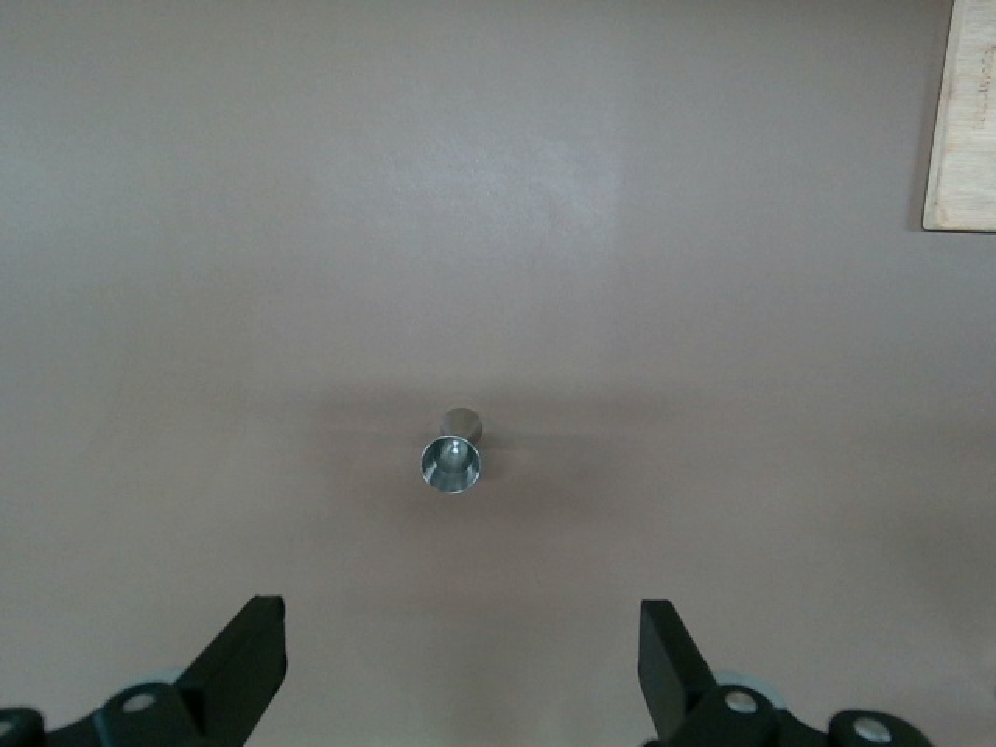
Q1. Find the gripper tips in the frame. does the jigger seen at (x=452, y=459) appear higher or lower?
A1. In the frame, the jigger seen at (x=452, y=459) appears higher than the gripper tips.

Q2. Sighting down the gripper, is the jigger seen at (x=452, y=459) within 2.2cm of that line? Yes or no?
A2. No

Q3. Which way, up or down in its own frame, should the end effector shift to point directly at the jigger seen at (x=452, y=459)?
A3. Shift down.

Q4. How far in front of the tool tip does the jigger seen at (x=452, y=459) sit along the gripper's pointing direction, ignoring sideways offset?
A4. 330mm in the pointing direction.

